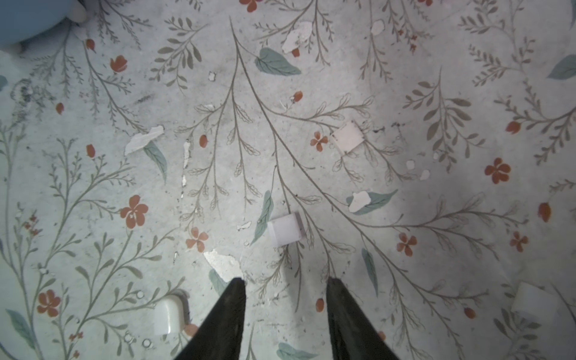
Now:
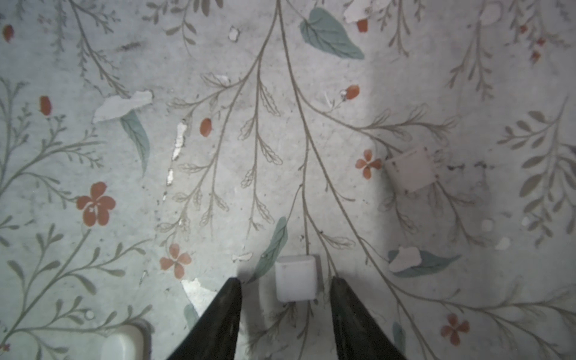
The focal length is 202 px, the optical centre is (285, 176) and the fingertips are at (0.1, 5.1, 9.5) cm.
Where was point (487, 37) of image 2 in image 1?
[378, 42]
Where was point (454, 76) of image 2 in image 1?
[363, 71]
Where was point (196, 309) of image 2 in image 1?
[217, 272]
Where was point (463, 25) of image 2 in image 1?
[361, 38]
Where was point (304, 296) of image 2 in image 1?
[293, 240]
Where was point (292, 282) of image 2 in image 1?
[281, 232]
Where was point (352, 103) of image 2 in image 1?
[300, 103]
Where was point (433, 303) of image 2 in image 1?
[387, 228]
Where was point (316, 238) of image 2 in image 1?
[293, 200]
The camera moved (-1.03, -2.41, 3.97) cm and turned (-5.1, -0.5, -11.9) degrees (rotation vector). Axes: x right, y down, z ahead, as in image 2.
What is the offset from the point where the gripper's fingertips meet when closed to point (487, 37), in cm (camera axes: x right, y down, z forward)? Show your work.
Match in image 1: (378, 42)
Lens distortion: small
With the camera's turn undone = (378, 42) rotated by (5.1, 0.5, 11.9) degrees = (415, 38)
Parallax in x = 415 - 487 = -72 px
Pixels from centre = 415 - 285 = 130 px
Depth = (focal length * move right - pixels from centre * move ahead) / parallax = (202 * (-1.03) - 130 * 3.97) / (-72) = (-208.06 - 516.1) / (-72) = -724.16 / (-72) = 10.1 cm
Right of the camera ≈ 10.2 cm
Down from the camera ≈ -6.5 cm
From the fingertips = (right, down, depth) - fingertips = (10.2, -6.5, 10.1) - (0.1, 5.1, 9.5) = (10.1, -11.6, 0.6) cm
Between the fingers? no
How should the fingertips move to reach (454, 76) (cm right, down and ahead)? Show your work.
Match in image 1: (363, 71)
Lens distortion: small
With the camera's turn undone = (363, 71) rotated by (5.1, 0.5, 11.9) degrees = (392, 67)
Parallax in x = 392 - 454 = -62 px
Pixels from centre = 392 - 285 = 107 px
Depth = (focal length * move right - pixels from centre * move ahead) / parallax = (202 * (-1.03) - 107 * 3.97) / (-62) = (-208.06 - 424.79) / (-62) = -632.85 / (-62) = 10.2 cm
Right of the camera ≈ 8.6 cm
Down from the camera ≈ -4.8 cm
From the fingertips = (right, down, depth) - fingertips = (8.6, -4.8, 10.2) - (0.1, 5.1, 9.5) = (8.5, -9.9, 0.7) cm
Between the fingers? no
